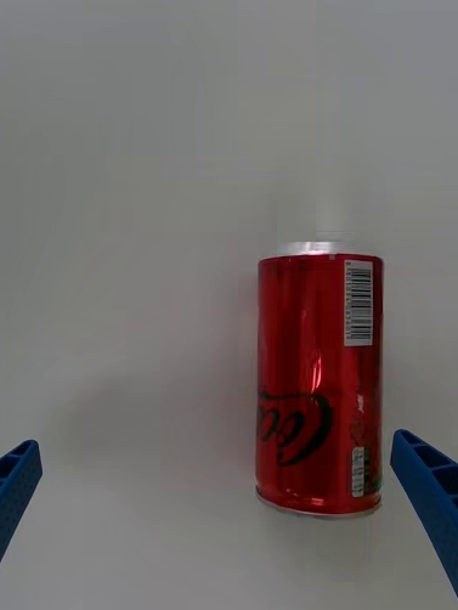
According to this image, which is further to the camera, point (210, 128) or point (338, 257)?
point (210, 128)

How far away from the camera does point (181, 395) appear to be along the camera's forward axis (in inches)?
8.61

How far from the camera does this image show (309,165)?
23.4 centimetres

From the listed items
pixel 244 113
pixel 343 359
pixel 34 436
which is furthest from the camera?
pixel 244 113

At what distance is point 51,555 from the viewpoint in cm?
20.6

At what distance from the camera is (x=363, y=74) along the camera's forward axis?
0.792ft

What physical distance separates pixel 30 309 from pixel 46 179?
5.8cm

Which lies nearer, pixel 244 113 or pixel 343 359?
pixel 343 359

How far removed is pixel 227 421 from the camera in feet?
0.730

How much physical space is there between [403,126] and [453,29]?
0.061m

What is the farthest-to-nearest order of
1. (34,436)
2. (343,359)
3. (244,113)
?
(244,113), (34,436), (343,359)

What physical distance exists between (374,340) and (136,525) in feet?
0.438

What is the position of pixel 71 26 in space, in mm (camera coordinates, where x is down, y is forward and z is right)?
(-127, 215, -72)

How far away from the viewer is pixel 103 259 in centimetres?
21.4

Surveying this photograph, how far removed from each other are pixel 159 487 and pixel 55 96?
18.4 cm

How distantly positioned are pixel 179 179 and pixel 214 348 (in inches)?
3.16

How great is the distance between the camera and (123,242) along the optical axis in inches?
8.51

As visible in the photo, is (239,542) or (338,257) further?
(239,542)

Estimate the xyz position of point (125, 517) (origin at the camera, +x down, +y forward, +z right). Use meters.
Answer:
(0.096, 0.212, -0.047)

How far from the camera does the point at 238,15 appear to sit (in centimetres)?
23.0

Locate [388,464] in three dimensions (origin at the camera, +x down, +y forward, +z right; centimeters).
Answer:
(7.9, 23.7, 7.9)

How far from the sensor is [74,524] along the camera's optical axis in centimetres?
20.8

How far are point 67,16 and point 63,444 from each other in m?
0.193
